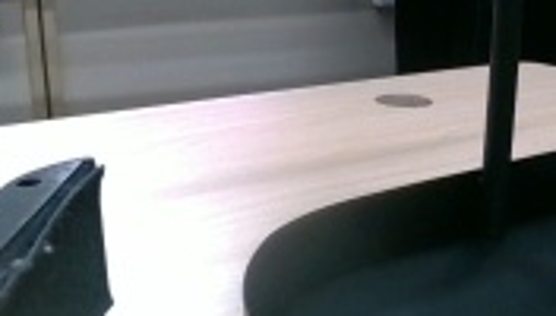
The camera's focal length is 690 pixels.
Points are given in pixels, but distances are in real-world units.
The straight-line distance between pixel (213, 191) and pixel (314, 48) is 1.39 m.
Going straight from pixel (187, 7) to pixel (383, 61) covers 0.57 m.
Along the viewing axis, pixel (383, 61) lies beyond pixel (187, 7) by 0.28 m.
